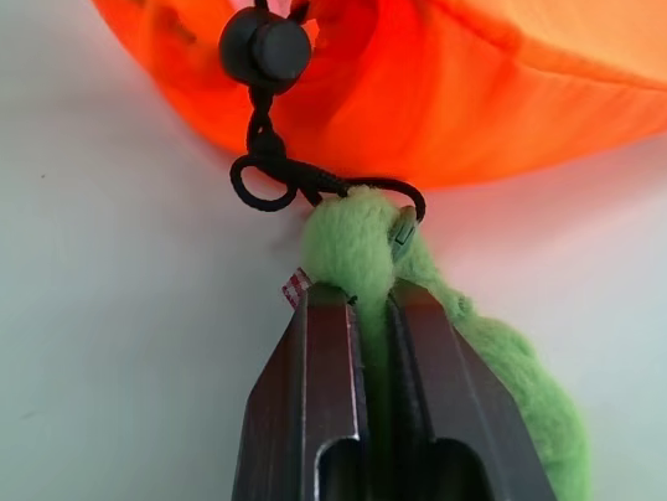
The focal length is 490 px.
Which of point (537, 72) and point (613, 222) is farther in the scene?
point (613, 222)

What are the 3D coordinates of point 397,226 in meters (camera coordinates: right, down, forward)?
(0.012, -0.005, 0.096)

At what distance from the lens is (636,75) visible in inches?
4.21

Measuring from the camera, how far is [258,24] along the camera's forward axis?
0.283 ft

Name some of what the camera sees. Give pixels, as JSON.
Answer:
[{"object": "round black cord stopper", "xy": [264, 48]}]

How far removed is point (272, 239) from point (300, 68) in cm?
3.8

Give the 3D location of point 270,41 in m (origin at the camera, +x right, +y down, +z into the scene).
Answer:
(-0.011, -0.036, 0.085)

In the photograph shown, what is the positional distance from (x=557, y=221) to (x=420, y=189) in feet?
0.12

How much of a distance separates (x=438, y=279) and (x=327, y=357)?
0.04m

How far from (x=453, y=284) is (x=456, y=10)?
56 millimetres

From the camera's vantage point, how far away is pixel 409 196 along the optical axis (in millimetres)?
114

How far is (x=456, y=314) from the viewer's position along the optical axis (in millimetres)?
93

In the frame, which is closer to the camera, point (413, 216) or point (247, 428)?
point (247, 428)

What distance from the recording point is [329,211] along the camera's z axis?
3.70 inches

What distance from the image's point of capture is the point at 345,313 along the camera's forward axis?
7.5cm

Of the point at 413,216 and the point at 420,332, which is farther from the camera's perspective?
the point at 413,216

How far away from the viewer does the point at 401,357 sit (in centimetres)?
6.7

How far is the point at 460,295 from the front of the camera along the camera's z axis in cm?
9.6
